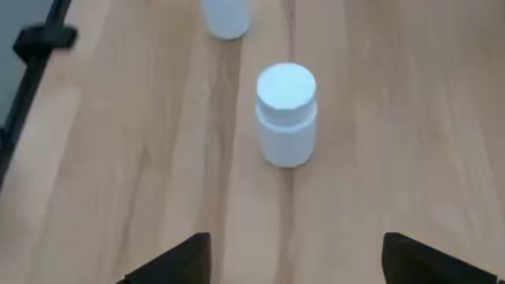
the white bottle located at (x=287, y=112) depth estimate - 222 millimetres
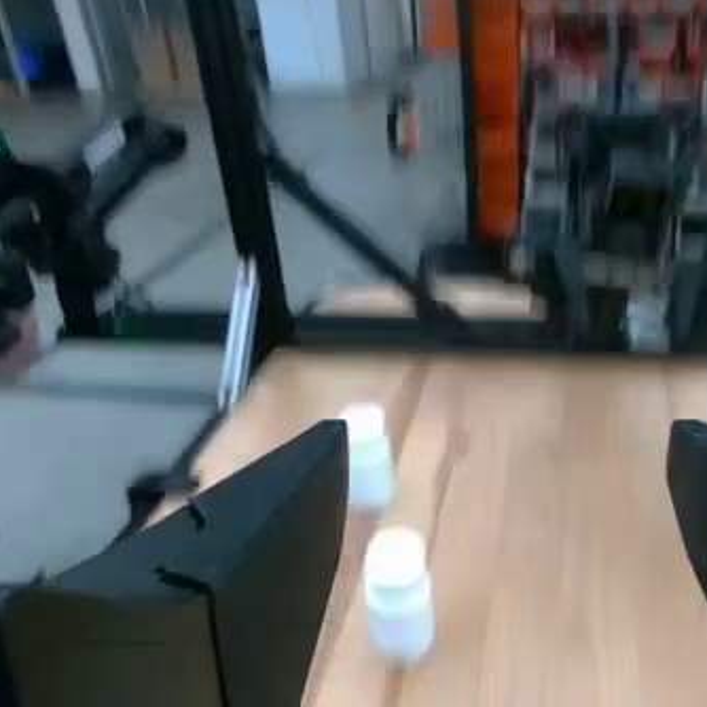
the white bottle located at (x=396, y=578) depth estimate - 393 millimetres
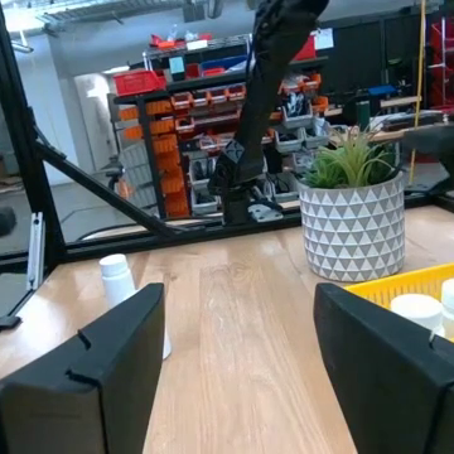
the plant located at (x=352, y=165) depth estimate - 501 millimetres
